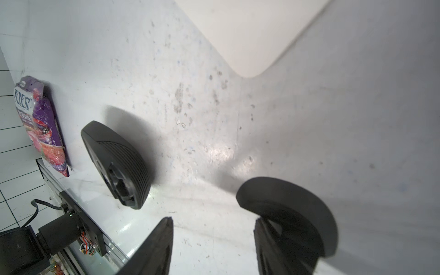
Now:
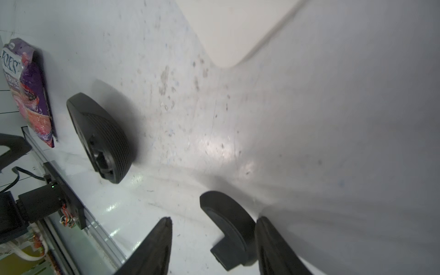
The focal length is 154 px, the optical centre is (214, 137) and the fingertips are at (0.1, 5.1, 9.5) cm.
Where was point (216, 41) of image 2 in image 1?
[234, 49]
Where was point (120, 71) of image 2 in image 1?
[132, 94]
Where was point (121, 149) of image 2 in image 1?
[140, 172]
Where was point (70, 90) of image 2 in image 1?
[82, 119]
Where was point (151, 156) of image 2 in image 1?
[171, 176]
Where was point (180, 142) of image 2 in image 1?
[201, 159]
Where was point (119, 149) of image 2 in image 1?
[137, 172]
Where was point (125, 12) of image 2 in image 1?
[132, 36]
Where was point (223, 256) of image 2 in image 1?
out of view
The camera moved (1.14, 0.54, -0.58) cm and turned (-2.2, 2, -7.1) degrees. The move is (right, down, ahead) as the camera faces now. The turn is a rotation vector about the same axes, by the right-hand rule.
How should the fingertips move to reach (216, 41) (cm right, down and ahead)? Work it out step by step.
In image 1: (234, 49)
Lens distortion: small
With the camera's turn undone = (234, 49) rotated by (2.2, -2, 7.1) degrees = (240, 44)
Parallax in x = 240 - 216 = 24 px
Pixels from centre = 240 - 214 = 26 px
Depth = (focal length * move right - pixels from centre * move ahead) / parallax = (154 * 1.14 - 26 * (-0.58)) / 24 = (175.56 - (-15.08)) / 24 = 190.64 / 24 = 7.9 cm
Right of the camera ≈ 0.1 cm
Down from the camera ≈ -4.6 cm
Offset = (right, down, depth) - fingertips = (0.1, -4.6, 7.9) - (0.1, 5.1, 9.5) = (0.0, -9.7, -1.6) cm
Would closing now pinch that exact spot? no
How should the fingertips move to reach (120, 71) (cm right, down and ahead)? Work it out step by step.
In image 1: (132, 94)
Lens distortion: small
With the camera's turn undone = (132, 94) rotated by (2.2, -2, 7.1) degrees = (130, 76)
Parallax in x = 130 - 120 = 10 px
Pixels from centre = 130 - 214 = -84 px
Depth = (focal length * move right - pixels from centre * move ahead) / parallax = (154 * 1.14 - (-84) * (-0.58)) / 10 = (175.56 - 48.72) / 10 = 126.84 / 10 = 12.7 cm
Right of the camera ≈ -7.7 cm
Down from the camera ≈ -5.1 cm
Offset = (right, down, depth) - fingertips = (-7.7, -5.1, 12.7) - (0.1, 5.1, 9.5) = (-7.8, -10.2, 3.2) cm
Would closing now pinch that exact spot? no
